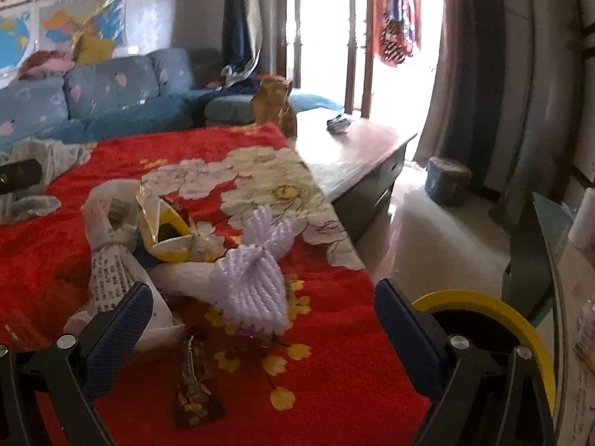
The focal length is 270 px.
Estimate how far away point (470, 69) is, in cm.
122.0
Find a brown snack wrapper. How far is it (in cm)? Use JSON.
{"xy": [196, 386], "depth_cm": 15.2}
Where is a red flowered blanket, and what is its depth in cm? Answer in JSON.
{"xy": [304, 417], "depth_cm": 13.9}
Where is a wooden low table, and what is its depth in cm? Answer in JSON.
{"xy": [358, 151], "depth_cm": 105.1}
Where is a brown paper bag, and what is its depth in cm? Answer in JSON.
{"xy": [275, 104], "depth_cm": 107.1}
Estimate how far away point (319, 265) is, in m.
0.27
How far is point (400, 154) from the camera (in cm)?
134.0
